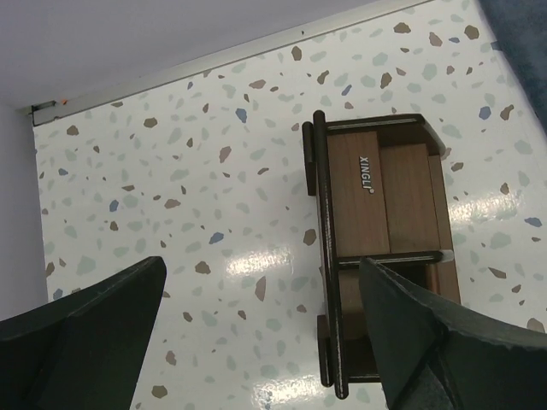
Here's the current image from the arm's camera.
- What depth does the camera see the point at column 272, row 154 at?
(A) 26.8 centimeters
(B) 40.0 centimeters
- (B) 40.0 centimeters
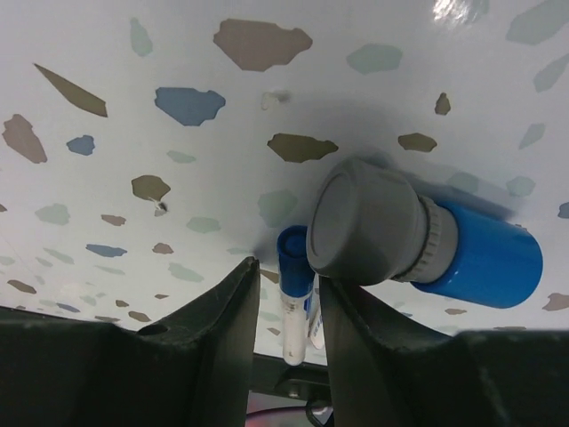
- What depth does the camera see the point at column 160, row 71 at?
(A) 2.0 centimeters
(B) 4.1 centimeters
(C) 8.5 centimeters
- (C) 8.5 centimeters
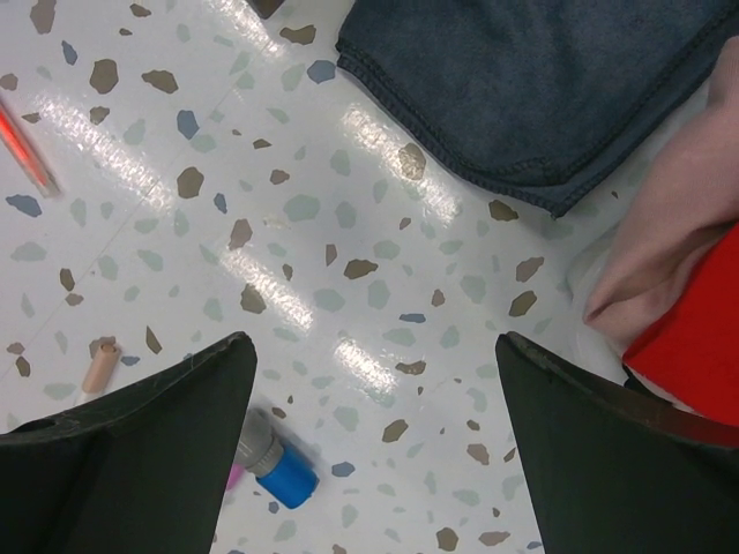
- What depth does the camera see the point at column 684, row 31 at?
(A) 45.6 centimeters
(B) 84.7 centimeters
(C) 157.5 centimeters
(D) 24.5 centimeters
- (D) 24.5 centimeters
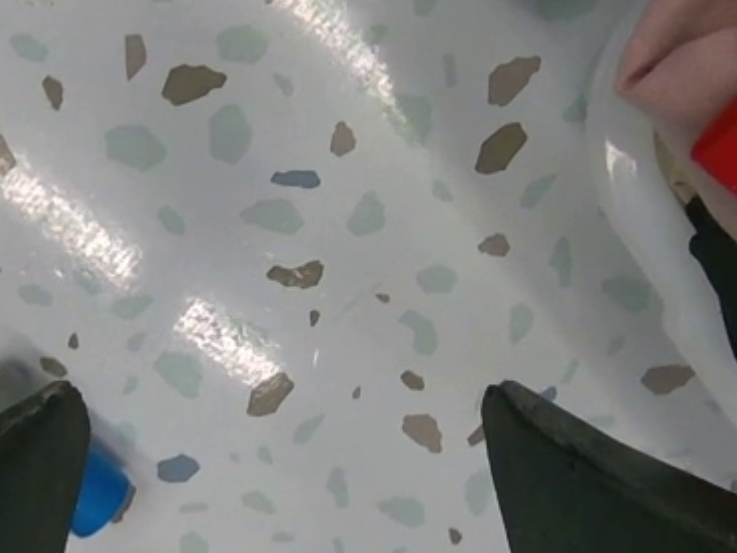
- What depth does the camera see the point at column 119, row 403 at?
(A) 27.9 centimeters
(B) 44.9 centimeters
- (A) 27.9 centimeters
